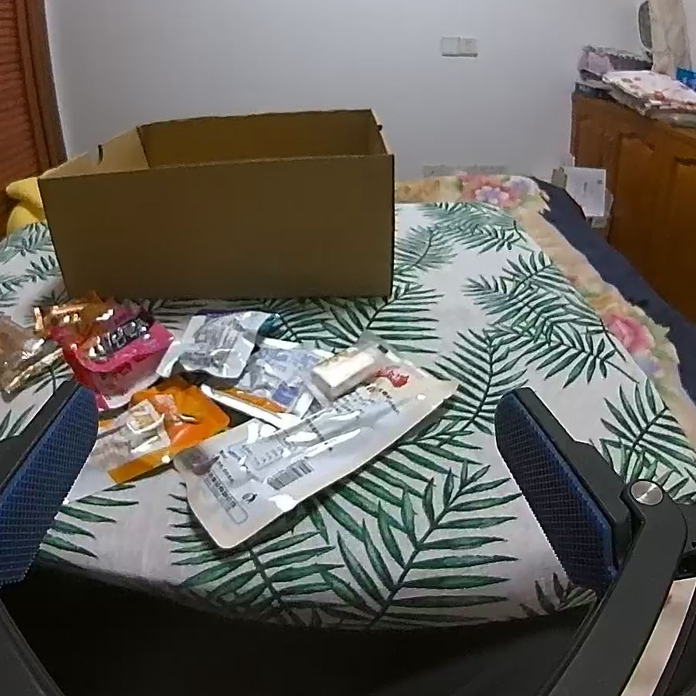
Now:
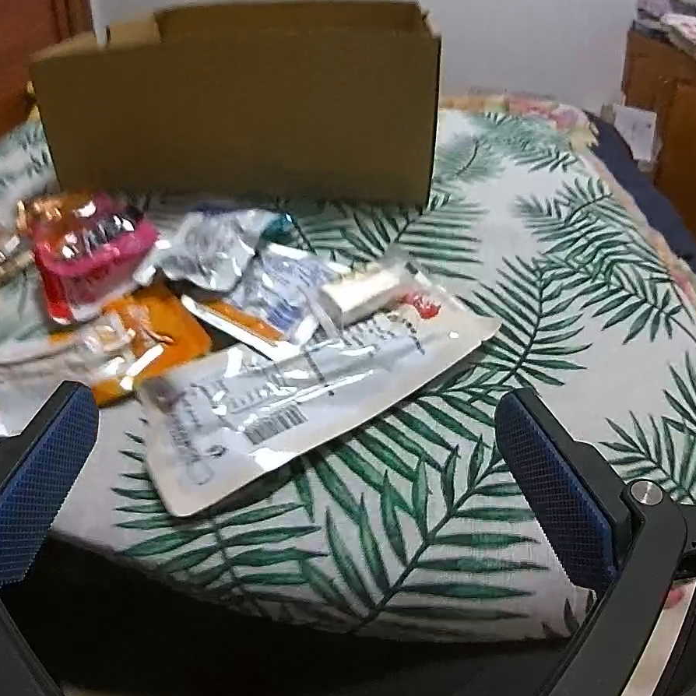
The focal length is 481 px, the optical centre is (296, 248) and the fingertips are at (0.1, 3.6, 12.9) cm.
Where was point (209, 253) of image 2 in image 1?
[218, 349]
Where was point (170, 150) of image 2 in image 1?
[169, 261]
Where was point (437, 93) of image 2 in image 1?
[393, 199]
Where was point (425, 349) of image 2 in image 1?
[399, 409]
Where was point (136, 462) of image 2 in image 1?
[182, 515]
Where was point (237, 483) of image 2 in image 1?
[264, 521]
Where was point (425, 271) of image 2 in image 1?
[394, 350]
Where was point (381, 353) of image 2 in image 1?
[365, 416]
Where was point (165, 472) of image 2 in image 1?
[209, 518]
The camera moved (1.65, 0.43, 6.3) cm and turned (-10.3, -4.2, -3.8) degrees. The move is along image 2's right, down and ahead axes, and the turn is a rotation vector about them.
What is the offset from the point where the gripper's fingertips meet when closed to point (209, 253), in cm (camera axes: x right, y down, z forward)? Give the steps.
Match in image 1: (218, 349)
Lens distortion: small
Without the rotation = (218, 349) rotated by (10.3, 4.2, 3.8) degrees = (252, 257)
Parallax in x = 252 - 209 = 43 px
Pixels from centre = 252 - 296 = -44 px
Depth = (focal length * move right - pixels from centre * move ahead) / parallax = (481 * 1.65 - (-44) * 6.3) / 43 = (793.65 - (-277.2)) / 43 = 1070.85 / 43 = 24.9 cm
Right of the camera = (x - centre x) * depth / focal length = (209 - 296) * 24.9 / 481 = -4.5 cm
Down from the camera = (y - centre y) * depth / focal length = (253 - 248) * 24.9 / 481 = 0.3 cm
From the fingertips = (right, down, depth) - fingertips = (-4.5, 0.3, 24.9) - (0.1, 3.6, 12.9) = (-4.6, -3.3, 12.0) cm
If I closed now, would that point be between the fingertips? no
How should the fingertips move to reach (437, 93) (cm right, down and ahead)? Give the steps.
Match in image 1: (393, 199)
Lens distortion: too large to triangulate
Estimated depth ~ 28.7 cm
Right of the camera ~ 9.0 cm
Down from the camera ~ -9.9 cm
From the fingertips = (right, down, depth) - fingertips = (9.0, -9.9, 28.7) - (0.1, 3.6, 12.9) = (8.9, -13.5, 15.8) cm
If I closed now, would that point be between the fingertips? no
